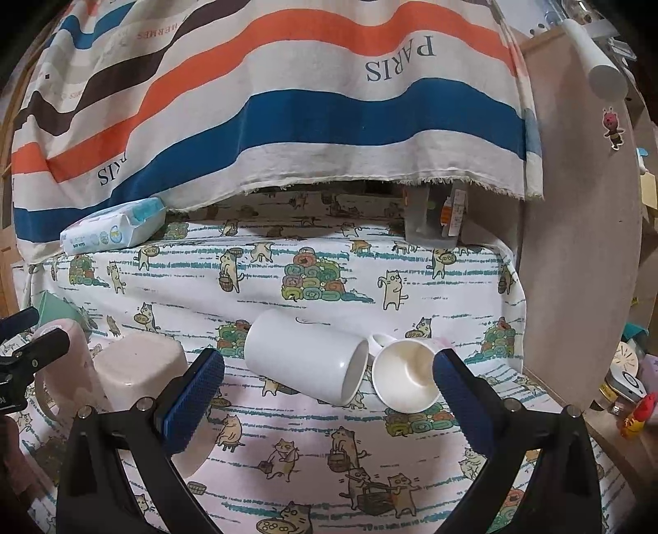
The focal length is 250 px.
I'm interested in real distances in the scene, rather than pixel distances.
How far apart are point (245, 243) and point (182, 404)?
250mm

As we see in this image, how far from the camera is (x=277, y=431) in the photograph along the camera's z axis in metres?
0.198

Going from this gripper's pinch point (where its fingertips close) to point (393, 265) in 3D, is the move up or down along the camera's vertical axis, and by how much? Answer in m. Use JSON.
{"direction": "up", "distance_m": 0.050}

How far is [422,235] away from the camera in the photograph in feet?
0.982

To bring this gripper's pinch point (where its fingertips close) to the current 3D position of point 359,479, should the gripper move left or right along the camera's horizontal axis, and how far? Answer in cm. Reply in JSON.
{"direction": "right", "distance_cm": 2.3}

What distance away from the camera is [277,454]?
17.2cm

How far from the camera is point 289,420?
0.213m

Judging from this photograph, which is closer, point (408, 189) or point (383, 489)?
point (383, 489)

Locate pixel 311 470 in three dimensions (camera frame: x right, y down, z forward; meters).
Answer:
(-0.013, 0.154, 0.157)

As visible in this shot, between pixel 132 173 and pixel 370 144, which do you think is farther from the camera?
pixel 132 173

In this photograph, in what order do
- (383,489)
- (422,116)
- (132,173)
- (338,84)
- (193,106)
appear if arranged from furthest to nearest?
(132,173), (193,106), (338,84), (422,116), (383,489)

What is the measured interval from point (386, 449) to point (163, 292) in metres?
0.320

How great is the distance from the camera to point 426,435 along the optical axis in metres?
0.192

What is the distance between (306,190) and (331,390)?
0.332 meters

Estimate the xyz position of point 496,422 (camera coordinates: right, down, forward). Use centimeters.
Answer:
(5.2, 4.5, 5.5)

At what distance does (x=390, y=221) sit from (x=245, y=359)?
1.020ft

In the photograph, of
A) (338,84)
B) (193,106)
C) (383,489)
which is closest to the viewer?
(383,489)

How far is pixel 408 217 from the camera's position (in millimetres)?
312

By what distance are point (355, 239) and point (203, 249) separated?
0.194 metres

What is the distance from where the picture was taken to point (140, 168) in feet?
1.025

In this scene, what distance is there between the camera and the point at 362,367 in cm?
25.8

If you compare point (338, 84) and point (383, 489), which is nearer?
point (383, 489)

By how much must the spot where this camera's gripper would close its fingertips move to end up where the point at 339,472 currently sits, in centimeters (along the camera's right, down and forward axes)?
(0.7, 11.8, 2.7)

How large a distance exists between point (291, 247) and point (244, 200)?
19.6 centimetres

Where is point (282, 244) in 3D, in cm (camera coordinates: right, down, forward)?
(-5.4, -3.8, 29.2)

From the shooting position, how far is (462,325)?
324mm

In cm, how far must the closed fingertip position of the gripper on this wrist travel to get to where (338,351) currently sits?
9.6
